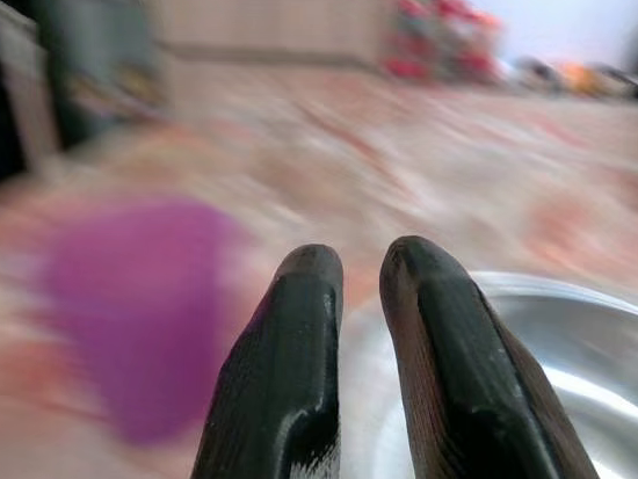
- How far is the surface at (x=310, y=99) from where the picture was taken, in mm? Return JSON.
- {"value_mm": 790}
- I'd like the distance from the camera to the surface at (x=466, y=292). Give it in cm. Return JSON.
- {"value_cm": 7}
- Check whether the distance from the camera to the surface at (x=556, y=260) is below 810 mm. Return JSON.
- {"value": true}
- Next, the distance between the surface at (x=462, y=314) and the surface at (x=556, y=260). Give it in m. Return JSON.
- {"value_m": 0.30}
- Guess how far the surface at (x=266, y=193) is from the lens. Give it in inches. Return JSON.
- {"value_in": 16}
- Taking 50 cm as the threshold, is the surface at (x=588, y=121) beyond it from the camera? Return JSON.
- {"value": true}
